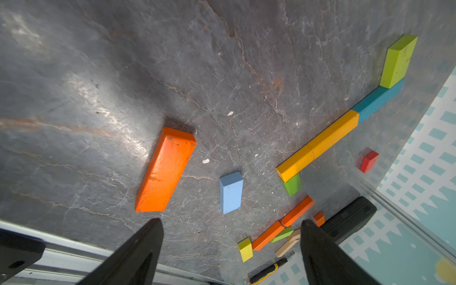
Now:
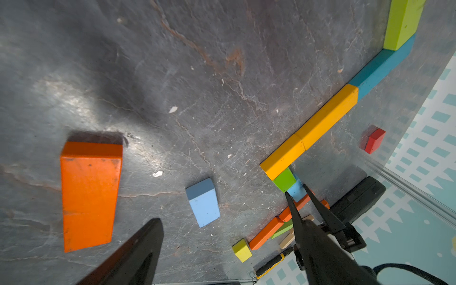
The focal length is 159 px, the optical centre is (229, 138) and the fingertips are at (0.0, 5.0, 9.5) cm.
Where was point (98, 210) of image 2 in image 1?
[168, 180]
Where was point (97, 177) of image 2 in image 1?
[178, 154]
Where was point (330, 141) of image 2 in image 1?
[332, 155]
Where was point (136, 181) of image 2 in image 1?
[191, 164]
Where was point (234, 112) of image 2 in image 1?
[267, 121]
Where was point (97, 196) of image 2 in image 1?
[172, 169]
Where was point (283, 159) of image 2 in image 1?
[296, 164]
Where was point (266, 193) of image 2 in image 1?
[275, 195]
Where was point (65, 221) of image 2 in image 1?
[144, 186]
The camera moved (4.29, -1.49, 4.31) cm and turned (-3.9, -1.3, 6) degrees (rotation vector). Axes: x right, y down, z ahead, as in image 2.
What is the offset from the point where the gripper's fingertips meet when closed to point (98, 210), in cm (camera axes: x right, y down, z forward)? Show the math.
Same point in image 1: (168, 180)
Lens distortion: small
Without the rotation = (168, 180) rotated by (3.9, 1.3, -6) degrees = (177, 174)
Shift in x = 177 − 98 = 79 px
Pixels from centre = 177 − 229 = -52 px
Depth = (focal length × move right − pixels from centre × move ahead) / shift = (159 × 4.29 − (-52) × 4.31) / 79 = (682.11 − (-224.12)) / 79 = 906.23 / 79 = 11.5 cm
Right of the camera ≈ -9.6 cm
Down from the camera ≈ 4.9 cm
From the fingertips = (right, down, depth) − fingertips = (-9.6, 4.9, 11.5) − (0.0, 5.0, 9.5) = (-9.6, -0.1, 2.0) cm
Would closing now pinch that exact spot? no
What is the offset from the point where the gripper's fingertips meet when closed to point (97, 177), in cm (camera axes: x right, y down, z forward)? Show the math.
Same point in image 1: (178, 154)
Lens distortion: small
Without the rotation = (178, 154) rotated by (3.9, 1.3, -6) degrees = (184, 148)
Shift in x = 184 − 97 = 87 px
Pixels from centre = 184 − 229 = -45 px
Depth = (focal length × move right − pixels from centre × move ahead) / shift = (159 × 4.29 − (-45) × 4.31) / 87 = (682.11 − (-193.95)) / 87 = 876.06 / 87 = 10.1 cm
Right of the camera ≈ -8.4 cm
Down from the camera ≈ 2.3 cm
From the fingertips = (right, down, depth) − fingertips = (-8.4, 2.3, 10.1) − (0.0, 5.0, 9.5) = (-8.4, -2.7, 0.6) cm
Would closing now pinch that exact spot? no
